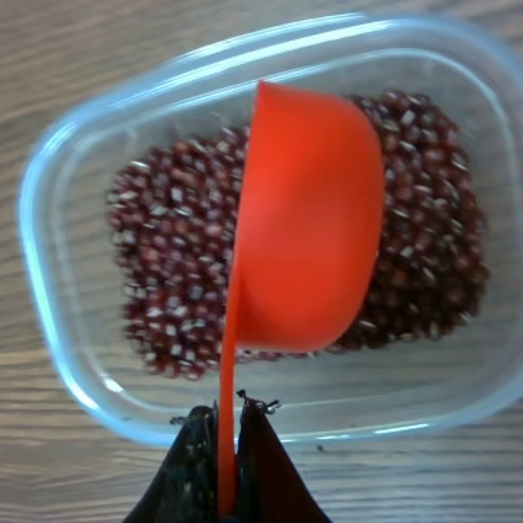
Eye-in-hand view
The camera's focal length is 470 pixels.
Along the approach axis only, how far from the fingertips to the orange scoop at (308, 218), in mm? 21
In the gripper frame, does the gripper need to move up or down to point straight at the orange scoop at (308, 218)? up
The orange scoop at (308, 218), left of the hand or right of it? right
